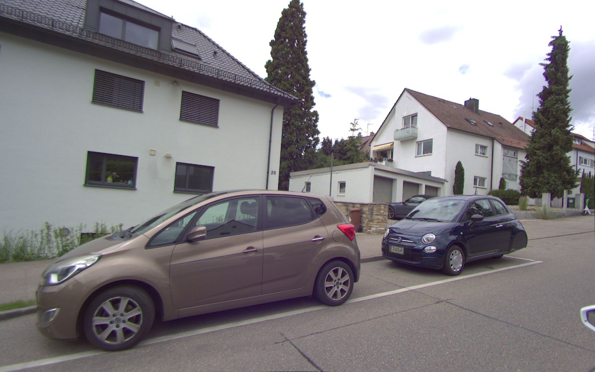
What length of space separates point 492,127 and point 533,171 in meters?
8.76

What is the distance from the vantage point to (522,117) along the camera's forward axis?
41475mm

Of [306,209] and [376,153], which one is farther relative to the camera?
[376,153]

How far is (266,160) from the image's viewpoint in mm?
14056

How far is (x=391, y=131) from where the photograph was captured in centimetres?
3188

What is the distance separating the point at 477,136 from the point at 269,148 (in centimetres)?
2171

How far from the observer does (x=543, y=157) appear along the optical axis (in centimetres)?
2185

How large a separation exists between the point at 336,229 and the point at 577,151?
50.5 meters

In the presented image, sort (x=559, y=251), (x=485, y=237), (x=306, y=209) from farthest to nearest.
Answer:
1. (x=559, y=251)
2. (x=485, y=237)
3. (x=306, y=209)

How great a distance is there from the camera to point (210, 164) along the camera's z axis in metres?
12.8

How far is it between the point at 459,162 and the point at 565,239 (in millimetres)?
16207

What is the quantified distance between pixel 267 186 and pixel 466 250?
9.55m

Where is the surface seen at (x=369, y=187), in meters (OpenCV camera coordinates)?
(3.66, -0.05, 16.04)

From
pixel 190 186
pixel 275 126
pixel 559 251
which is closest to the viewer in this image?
pixel 559 251

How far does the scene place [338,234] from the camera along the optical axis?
14.4 ft

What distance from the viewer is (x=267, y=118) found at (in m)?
14.3

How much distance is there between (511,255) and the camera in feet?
24.4

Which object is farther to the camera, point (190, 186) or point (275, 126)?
point (275, 126)

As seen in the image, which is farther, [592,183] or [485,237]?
[592,183]

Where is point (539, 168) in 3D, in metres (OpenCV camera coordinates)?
(17.55, -1.38, 22.37)

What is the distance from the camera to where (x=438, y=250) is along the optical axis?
18.9ft

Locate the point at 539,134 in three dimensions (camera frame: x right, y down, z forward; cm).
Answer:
(1762, -378, 2243)

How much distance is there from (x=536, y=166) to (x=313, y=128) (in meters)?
22.4
